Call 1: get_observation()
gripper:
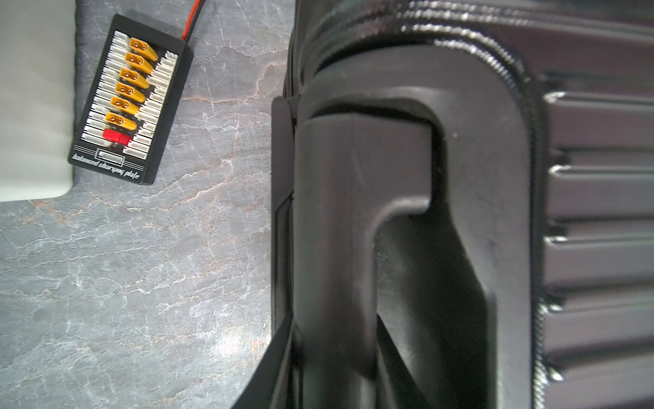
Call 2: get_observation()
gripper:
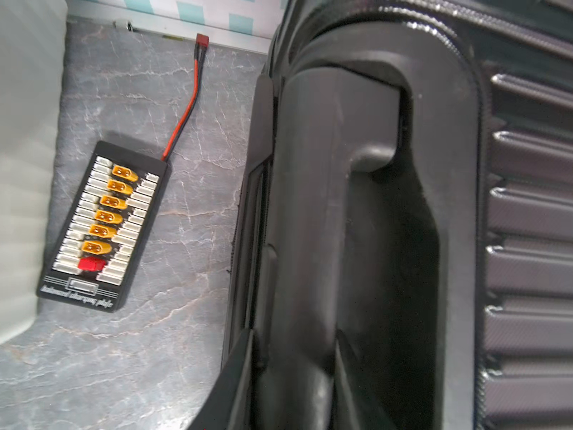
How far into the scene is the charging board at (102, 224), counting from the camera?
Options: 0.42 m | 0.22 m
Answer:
0.22 m
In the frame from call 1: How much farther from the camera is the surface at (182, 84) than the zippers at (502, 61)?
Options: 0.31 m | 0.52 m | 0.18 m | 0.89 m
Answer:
0.18 m
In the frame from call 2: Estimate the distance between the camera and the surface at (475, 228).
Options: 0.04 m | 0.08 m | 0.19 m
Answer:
0.08 m
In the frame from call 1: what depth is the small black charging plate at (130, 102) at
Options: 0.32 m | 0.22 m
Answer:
0.22 m
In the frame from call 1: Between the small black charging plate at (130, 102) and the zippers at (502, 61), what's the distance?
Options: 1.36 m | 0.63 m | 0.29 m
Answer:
0.29 m
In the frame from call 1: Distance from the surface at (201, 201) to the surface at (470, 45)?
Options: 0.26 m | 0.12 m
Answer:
0.26 m
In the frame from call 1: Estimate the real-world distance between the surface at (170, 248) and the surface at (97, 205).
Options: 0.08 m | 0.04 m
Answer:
0.08 m
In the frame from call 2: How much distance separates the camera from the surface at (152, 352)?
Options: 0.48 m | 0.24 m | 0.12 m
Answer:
0.24 m
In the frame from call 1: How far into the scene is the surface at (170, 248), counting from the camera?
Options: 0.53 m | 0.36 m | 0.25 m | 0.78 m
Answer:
0.25 m
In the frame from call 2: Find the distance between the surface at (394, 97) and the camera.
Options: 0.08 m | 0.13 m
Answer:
0.08 m
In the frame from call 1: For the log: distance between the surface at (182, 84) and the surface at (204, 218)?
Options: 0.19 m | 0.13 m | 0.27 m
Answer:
0.13 m
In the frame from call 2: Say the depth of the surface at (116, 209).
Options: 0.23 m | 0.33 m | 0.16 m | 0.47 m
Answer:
0.23 m
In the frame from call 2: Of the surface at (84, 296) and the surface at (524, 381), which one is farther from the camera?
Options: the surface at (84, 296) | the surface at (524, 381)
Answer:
the surface at (84, 296)
